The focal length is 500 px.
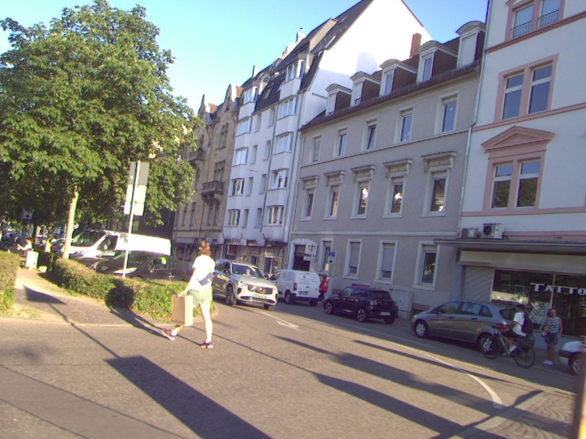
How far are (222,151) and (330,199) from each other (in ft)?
68.4

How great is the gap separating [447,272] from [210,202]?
107 ft

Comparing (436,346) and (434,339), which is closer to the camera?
(436,346)

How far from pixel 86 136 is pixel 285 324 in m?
8.44

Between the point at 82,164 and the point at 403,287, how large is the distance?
1731cm

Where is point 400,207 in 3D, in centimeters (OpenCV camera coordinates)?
(569, -59, 2726)

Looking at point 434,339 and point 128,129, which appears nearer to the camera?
point 128,129

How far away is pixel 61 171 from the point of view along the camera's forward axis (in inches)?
610

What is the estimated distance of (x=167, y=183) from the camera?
1871 cm

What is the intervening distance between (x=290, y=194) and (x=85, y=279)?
26.1m

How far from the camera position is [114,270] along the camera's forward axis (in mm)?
15320

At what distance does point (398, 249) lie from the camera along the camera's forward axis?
27.0 m

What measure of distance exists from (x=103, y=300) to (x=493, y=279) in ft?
54.8

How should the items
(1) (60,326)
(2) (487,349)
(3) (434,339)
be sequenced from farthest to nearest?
(3) (434,339) > (2) (487,349) > (1) (60,326)

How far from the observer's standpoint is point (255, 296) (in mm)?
18825

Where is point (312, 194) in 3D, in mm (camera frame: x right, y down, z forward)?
(1325, -1715, 35558)

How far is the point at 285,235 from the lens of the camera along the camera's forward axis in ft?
122

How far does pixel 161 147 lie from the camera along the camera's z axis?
658 inches

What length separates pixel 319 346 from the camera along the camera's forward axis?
10.9 meters

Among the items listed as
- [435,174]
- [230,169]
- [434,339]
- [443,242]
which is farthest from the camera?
[230,169]

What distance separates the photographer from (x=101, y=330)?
8.27 meters

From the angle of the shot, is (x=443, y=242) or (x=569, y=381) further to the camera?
(x=443, y=242)

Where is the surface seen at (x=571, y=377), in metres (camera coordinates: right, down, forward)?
(7.44, 4.10, 13.80)
